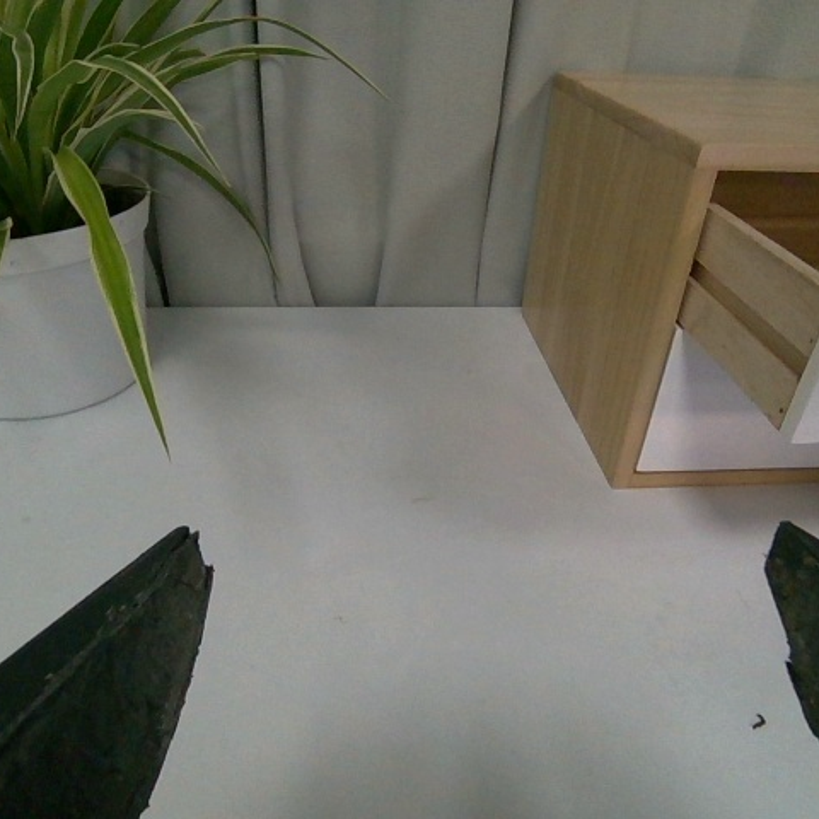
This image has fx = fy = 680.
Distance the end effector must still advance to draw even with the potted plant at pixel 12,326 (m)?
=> 0.318 metres
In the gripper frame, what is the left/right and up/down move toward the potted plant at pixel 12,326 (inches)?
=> Left 10.3 inches, down 3.7 inches
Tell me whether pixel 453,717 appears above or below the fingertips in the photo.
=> Below
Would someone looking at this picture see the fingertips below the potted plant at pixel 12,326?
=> Yes
